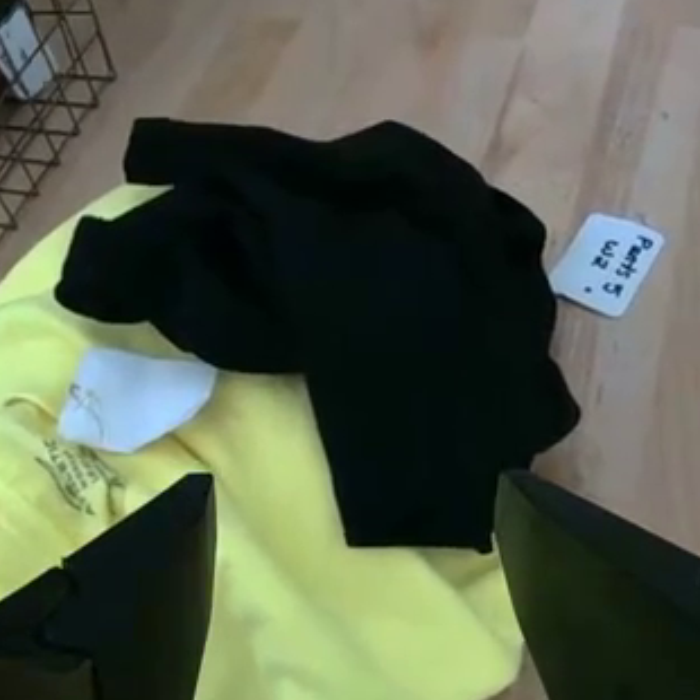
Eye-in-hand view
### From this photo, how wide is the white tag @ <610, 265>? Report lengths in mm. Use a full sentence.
The white tag @ <610, 265> has a width of 36 millimetres.

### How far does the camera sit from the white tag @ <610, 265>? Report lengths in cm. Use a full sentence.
The white tag @ <610, 265> appears at a camera distance of 31.8 centimetres.

